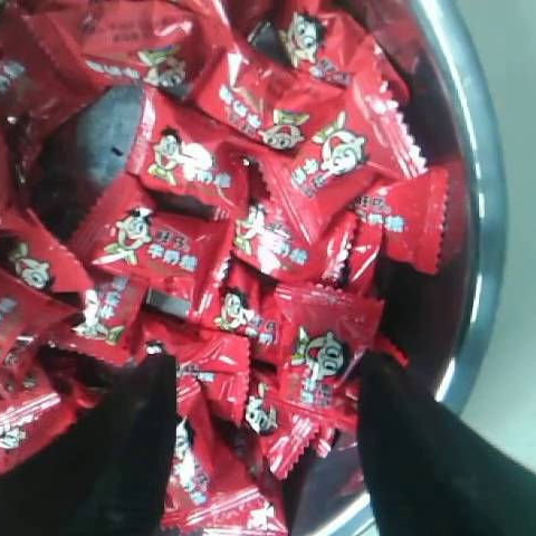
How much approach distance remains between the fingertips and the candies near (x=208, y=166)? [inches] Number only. 1.8
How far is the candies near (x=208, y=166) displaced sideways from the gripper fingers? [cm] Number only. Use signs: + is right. -1.6
